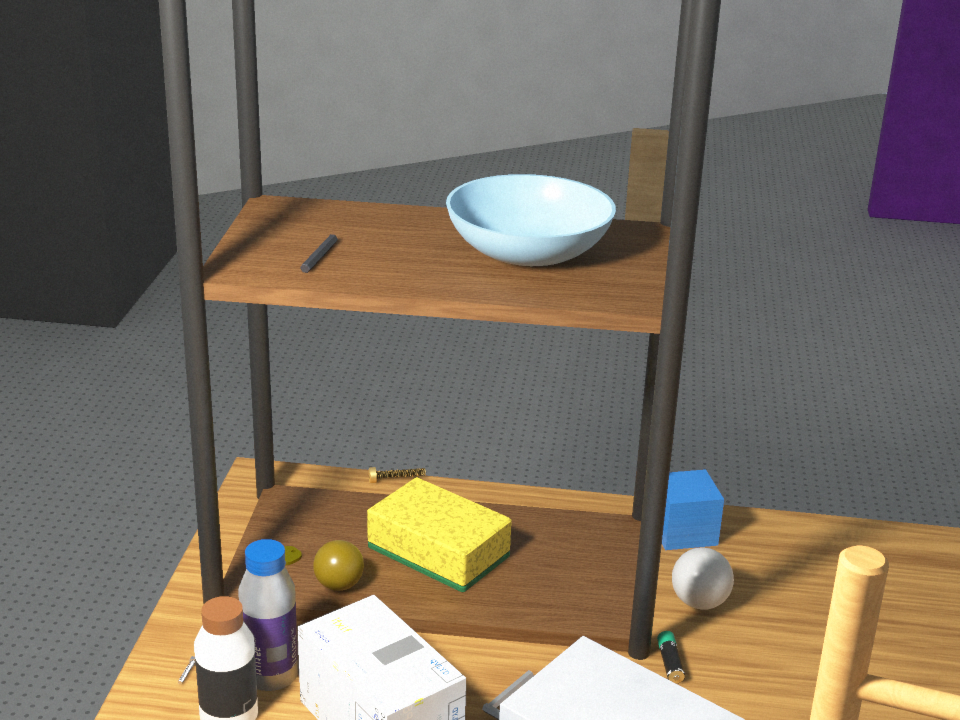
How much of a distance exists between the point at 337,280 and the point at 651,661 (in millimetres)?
406

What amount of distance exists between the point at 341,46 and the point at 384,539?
3.322m

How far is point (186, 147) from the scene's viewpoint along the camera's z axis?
3.313 ft

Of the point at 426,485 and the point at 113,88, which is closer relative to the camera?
the point at 426,485

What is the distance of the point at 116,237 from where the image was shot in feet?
11.485

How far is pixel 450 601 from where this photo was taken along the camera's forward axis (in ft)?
3.983

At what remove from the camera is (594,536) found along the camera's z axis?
1305 millimetres

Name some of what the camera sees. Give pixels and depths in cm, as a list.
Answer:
- sponge (439,534): 122.9 cm

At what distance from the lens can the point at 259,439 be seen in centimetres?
133.2

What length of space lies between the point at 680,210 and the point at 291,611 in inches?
16.84

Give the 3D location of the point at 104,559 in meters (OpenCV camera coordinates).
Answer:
(-0.710, 0.377, 2.706)

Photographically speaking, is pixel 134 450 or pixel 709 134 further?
pixel 709 134

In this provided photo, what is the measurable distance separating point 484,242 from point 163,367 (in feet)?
7.957

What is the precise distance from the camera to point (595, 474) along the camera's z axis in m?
3.025

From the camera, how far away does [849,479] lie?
9.969 feet

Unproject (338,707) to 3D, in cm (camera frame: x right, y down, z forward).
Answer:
(-10.5, 25.8, 106.3)

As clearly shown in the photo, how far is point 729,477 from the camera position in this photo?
119.32 inches

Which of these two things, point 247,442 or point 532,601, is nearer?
point 532,601
